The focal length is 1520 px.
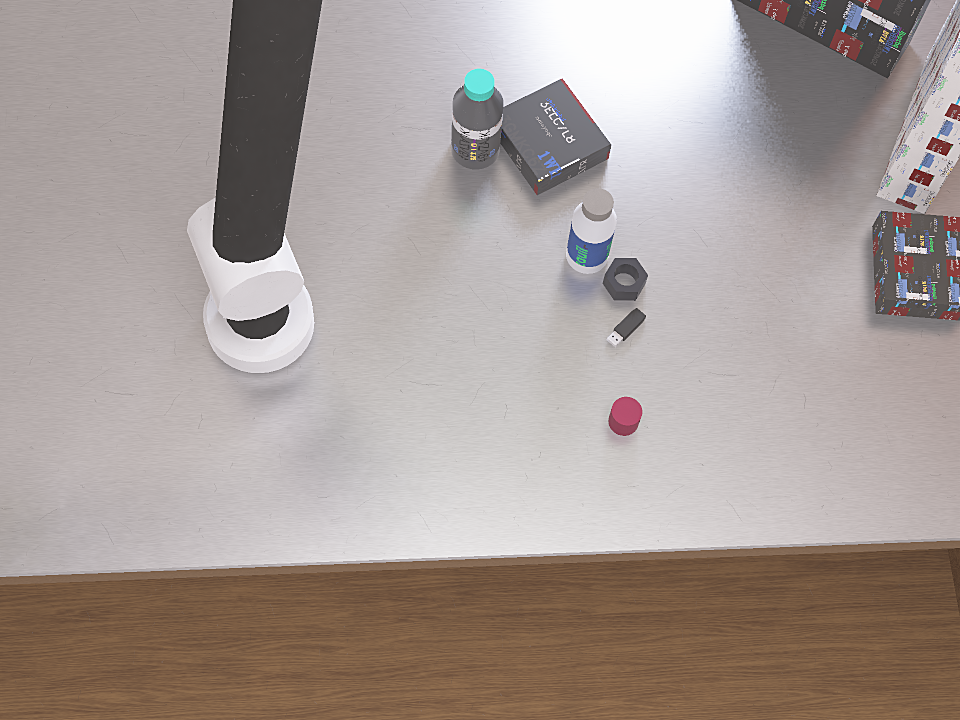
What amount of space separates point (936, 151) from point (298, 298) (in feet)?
2.131

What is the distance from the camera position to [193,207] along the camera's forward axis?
5.166 ft

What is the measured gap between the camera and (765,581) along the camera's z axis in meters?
2.391

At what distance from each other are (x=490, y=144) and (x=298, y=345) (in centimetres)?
29.4

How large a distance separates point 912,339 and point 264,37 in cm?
78.3

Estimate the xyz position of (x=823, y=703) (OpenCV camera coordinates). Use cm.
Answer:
(52.5, 52.5, 231.5)

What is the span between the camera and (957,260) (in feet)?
5.060

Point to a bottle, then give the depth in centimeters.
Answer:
(477, 121), 152.5 centimeters

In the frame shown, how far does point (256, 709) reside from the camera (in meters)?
2.280

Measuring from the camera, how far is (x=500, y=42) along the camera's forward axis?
5.491 ft

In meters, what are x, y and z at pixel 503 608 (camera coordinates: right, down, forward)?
(0.037, 0.387, 2.358)

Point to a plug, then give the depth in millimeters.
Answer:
[626, 327], 1526 millimeters

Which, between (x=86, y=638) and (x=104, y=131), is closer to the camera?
(x=104, y=131)

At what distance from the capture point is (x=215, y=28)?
1.668m

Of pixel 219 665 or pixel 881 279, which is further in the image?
pixel 219 665

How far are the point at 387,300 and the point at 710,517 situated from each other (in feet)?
1.275

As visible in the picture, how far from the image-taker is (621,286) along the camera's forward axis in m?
1.532

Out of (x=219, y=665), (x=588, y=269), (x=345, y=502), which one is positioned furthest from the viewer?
(x=219, y=665)

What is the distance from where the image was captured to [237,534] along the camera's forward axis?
1.432 m
